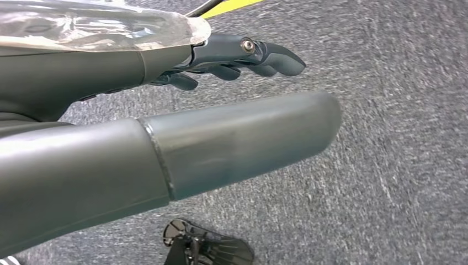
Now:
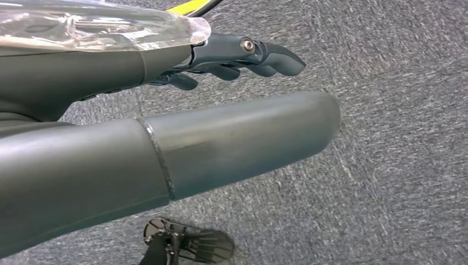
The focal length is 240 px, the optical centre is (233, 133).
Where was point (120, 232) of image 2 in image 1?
[140, 229]
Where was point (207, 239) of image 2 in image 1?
[226, 247]
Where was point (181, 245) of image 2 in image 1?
[200, 251]
